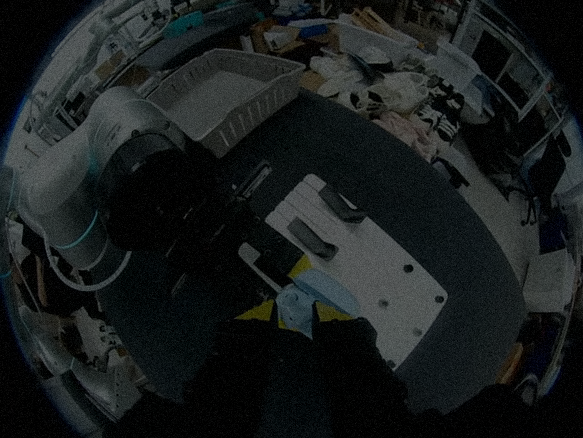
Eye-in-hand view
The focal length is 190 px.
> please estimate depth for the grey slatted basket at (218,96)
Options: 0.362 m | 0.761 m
0.362 m
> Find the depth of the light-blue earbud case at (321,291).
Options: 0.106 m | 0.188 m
0.106 m
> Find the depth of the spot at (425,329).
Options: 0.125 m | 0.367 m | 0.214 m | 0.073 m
0.214 m
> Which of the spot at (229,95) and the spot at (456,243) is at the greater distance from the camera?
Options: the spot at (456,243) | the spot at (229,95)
the spot at (229,95)
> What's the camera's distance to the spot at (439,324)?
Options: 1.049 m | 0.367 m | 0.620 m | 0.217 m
0.217 m
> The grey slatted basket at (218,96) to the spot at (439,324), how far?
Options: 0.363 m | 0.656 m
0.656 m
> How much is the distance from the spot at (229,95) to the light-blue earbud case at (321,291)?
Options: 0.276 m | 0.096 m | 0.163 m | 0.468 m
0.468 m
